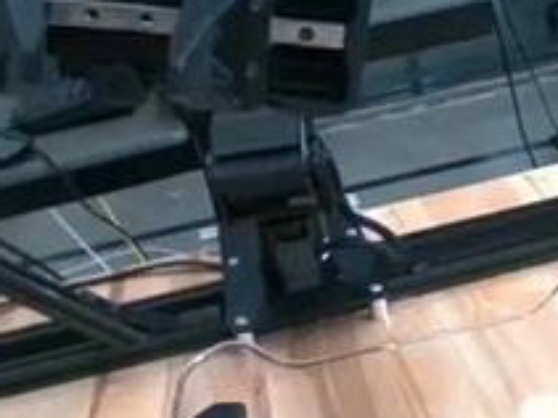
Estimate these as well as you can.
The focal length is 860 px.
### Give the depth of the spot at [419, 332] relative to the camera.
It's roughly 63.0 centimeters from the lens.

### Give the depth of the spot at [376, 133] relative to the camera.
It's roughly 359.5 centimeters from the lens.

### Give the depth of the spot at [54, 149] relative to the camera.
It's roughly 105.3 centimeters from the lens.

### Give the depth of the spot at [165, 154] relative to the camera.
It's roughly 101.2 centimeters from the lens.

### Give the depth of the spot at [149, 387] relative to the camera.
It's roughly 64.3 centimeters from the lens.

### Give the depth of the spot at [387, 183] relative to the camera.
It's roughly 309.4 centimeters from the lens.

